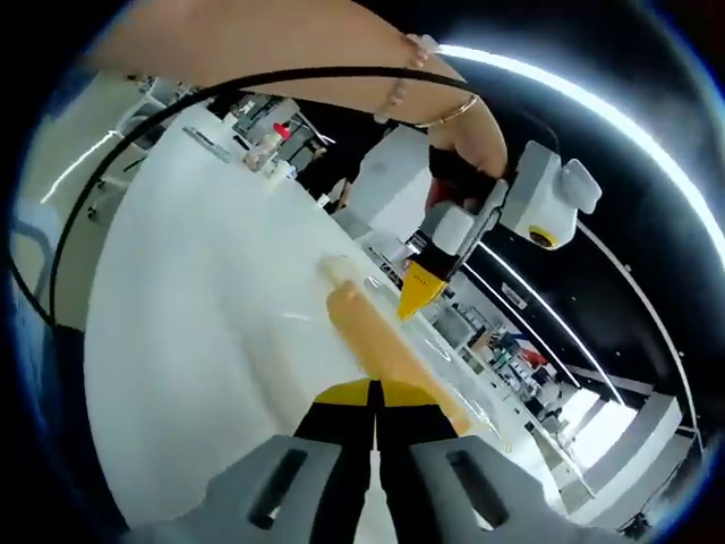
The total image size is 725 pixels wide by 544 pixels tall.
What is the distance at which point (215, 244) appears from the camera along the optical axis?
0.674 feet

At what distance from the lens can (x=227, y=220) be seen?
0.876ft

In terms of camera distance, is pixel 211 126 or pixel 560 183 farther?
pixel 211 126

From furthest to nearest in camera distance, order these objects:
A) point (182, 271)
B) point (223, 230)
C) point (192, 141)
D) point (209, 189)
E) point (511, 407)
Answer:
point (511, 407)
point (192, 141)
point (209, 189)
point (223, 230)
point (182, 271)

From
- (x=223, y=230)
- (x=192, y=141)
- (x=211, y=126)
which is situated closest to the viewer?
(x=223, y=230)

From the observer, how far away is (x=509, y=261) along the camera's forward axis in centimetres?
428.8

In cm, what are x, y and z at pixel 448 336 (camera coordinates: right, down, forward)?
(71.3, 59.4, 225.0)

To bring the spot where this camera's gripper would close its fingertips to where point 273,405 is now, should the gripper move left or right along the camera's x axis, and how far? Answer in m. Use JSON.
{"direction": "left", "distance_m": 0.076}

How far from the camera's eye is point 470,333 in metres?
2.089

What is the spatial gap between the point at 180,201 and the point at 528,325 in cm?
563.2

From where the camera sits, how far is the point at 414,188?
10.578 ft

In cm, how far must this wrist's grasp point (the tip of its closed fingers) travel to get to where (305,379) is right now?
8.5

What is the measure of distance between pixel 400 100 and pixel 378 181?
342.5 centimetres

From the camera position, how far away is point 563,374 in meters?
3.763

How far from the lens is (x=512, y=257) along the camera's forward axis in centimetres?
413.6

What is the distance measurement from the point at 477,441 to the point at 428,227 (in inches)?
5.50

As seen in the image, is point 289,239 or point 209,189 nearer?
point 209,189

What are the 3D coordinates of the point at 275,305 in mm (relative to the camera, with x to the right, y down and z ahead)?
(-101, 29, 224)

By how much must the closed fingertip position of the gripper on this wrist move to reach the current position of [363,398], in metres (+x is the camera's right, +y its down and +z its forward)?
(-0.017, -0.007, -0.042)

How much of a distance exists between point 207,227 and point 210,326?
14.3cm

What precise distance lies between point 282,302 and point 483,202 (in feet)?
0.695

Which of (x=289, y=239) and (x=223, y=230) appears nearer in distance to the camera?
(x=223, y=230)

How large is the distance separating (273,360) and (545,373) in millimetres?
5536

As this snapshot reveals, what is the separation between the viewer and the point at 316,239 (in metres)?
0.644

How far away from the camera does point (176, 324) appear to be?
104 millimetres

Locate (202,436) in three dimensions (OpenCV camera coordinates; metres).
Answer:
(-0.081, 0.075, 0.069)

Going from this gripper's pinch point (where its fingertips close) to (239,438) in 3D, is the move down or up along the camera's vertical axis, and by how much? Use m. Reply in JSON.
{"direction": "down", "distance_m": 0.028}
